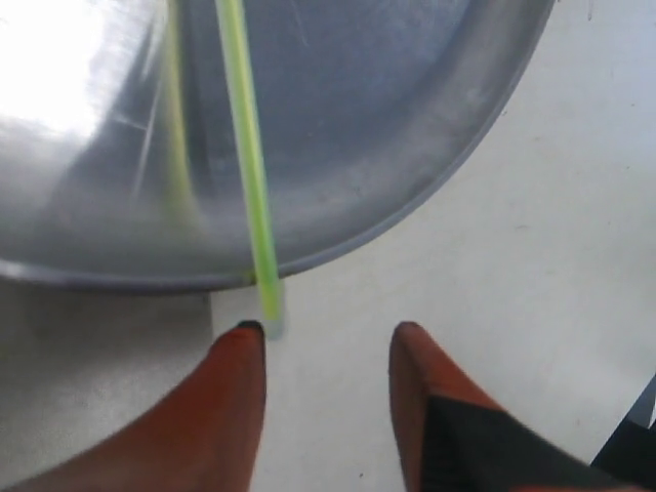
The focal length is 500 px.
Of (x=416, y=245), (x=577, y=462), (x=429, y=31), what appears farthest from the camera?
(x=416, y=245)

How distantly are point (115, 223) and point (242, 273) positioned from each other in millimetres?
33

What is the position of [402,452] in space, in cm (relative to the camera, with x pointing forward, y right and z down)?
(10.5, 1.6, 4.8)

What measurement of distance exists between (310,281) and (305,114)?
0.168 feet

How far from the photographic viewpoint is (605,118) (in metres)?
0.299

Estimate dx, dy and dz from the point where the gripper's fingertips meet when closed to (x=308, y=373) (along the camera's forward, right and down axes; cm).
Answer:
(4.3, -0.7, 1.7)

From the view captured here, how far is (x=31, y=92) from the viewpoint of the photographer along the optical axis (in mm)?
88

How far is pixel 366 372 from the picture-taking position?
0.186m

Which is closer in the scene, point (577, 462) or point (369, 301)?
point (577, 462)

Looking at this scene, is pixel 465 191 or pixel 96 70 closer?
pixel 96 70

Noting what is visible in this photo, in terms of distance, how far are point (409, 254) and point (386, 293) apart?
0.057ft

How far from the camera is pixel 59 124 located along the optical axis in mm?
92

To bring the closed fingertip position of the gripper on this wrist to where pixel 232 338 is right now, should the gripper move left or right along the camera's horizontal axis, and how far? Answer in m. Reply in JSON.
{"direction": "left", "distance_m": 0.021}

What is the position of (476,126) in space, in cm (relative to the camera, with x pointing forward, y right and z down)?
(18.6, 5.5, -3.5)

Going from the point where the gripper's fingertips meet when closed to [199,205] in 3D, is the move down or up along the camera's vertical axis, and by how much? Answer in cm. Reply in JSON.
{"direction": "up", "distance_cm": 3.6}

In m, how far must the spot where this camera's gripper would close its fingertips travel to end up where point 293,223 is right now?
0.037

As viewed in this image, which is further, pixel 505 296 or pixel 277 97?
pixel 505 296

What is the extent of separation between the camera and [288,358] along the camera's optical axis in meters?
0.155

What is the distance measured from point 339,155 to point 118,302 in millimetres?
70

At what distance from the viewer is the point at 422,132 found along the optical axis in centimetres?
16.8

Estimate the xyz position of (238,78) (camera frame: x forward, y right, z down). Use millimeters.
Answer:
(117, -20, -33)

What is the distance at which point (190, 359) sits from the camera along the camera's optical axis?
129 mm

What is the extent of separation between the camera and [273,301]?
0.476 ft

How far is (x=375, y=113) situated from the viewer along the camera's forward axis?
5.99 inches

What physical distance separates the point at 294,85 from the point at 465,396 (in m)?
0.084

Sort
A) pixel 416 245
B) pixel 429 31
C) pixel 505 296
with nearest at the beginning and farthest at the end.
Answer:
pixel 429 31
pixel 416 245
pixel 505 296

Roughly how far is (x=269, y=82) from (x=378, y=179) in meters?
0.051
